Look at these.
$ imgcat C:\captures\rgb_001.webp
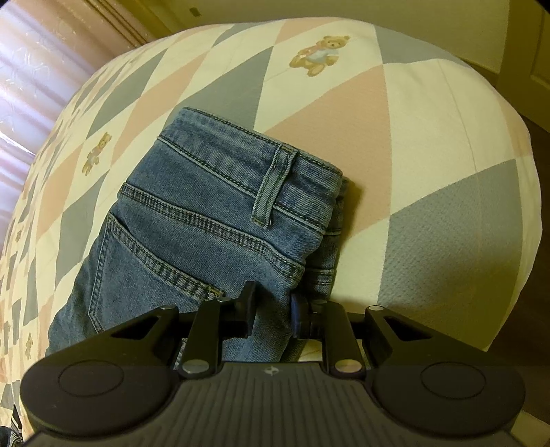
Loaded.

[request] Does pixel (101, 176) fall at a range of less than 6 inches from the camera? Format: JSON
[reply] {"answer": false}
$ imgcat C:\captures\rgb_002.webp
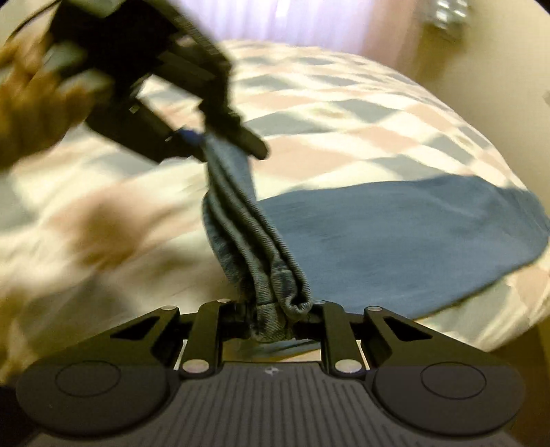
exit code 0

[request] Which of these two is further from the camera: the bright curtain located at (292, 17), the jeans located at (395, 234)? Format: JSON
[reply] {"answer": "bright curtain"}
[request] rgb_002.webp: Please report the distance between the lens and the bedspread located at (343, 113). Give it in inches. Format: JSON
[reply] {"answer_in": 21.5}
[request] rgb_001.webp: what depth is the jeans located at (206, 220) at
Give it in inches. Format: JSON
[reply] {"answer_in": 6.2}
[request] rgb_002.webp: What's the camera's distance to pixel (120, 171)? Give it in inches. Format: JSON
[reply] {"answer_in": 12.2}
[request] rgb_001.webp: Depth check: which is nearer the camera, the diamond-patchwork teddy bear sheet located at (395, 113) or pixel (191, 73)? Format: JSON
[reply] {"answer": "diamond-patchwork teddy bear sheet located at (395, 113)"}
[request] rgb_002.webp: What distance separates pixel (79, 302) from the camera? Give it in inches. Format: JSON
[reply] {"answer_in": 7.5}
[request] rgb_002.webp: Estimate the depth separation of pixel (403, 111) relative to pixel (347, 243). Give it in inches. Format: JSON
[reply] {"answer_in": 12.5}
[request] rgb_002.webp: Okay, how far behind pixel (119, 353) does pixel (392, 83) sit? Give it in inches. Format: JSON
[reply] {"answer_in": 33.7}
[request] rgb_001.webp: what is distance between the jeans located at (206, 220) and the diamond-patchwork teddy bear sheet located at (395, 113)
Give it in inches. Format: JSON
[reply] {"answer_in": 6.1}
